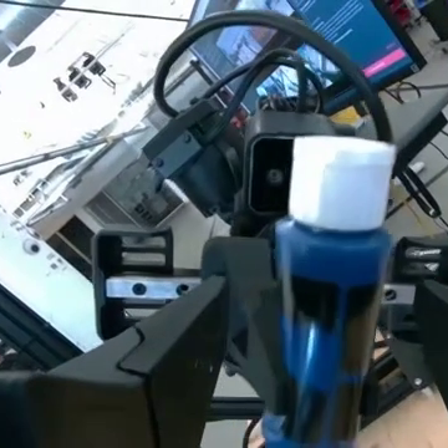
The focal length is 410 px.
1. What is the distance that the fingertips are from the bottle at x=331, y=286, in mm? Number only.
8
